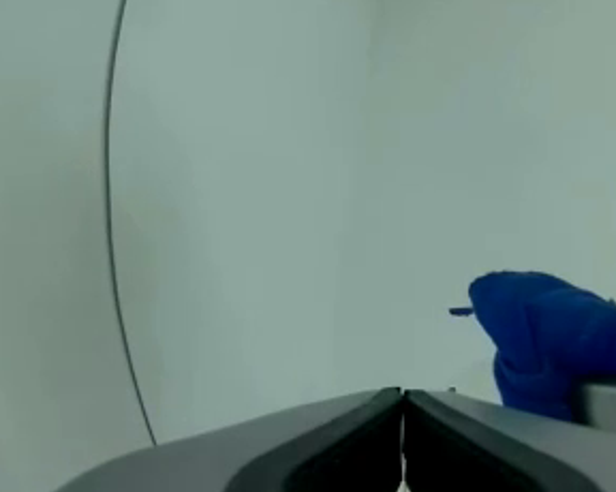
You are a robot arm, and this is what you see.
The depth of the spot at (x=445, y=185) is 33 in.
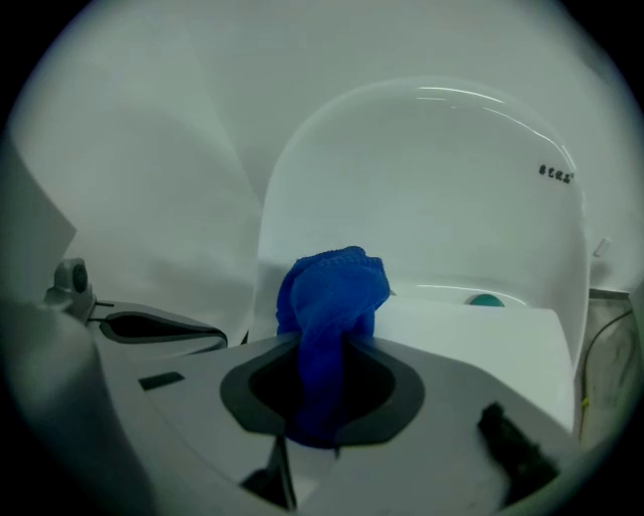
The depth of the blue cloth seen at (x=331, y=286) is 4 in.
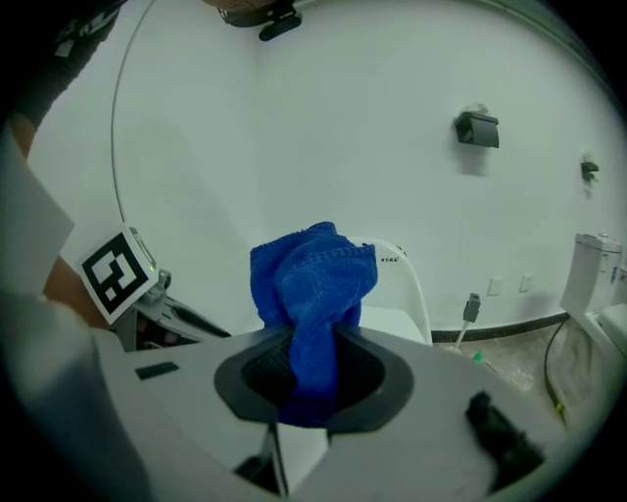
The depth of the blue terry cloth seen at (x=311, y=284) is 3 in.
